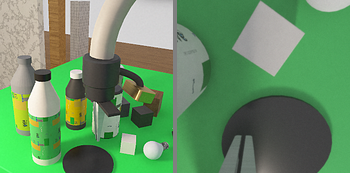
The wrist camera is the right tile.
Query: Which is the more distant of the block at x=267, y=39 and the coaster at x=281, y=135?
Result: the coaster
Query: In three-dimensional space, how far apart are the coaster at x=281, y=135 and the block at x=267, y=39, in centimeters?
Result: 9.0 centimeters
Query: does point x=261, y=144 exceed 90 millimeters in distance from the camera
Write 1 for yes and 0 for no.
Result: 1
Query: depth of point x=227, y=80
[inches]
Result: 5.2 inches
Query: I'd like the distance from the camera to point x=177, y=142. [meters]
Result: 0.152 meters
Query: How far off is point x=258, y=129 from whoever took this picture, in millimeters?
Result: 143 millimeters
